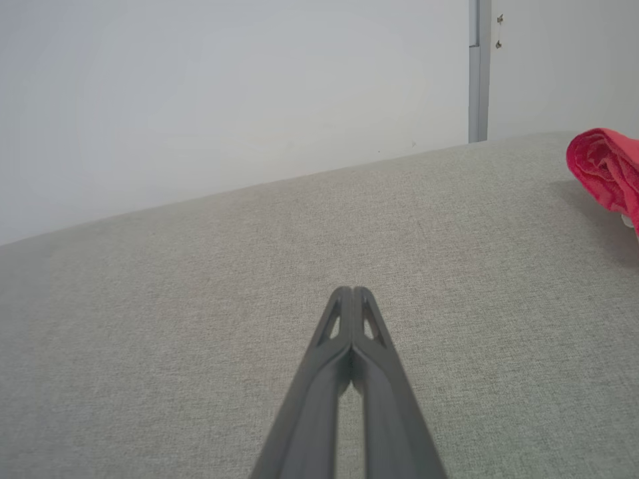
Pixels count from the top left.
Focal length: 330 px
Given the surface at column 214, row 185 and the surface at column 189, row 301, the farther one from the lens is the surface at column 214, row 185.
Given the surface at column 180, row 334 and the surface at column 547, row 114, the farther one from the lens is the surface at column 547, row 114.
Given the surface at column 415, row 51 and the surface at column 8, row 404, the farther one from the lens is the surface at column 415, row 51.
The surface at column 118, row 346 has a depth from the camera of 258 mm.
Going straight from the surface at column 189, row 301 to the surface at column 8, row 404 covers 148 mm.
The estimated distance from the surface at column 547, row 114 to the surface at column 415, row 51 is 318 mm.
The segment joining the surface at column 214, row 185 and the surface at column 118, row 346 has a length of 436 mm.
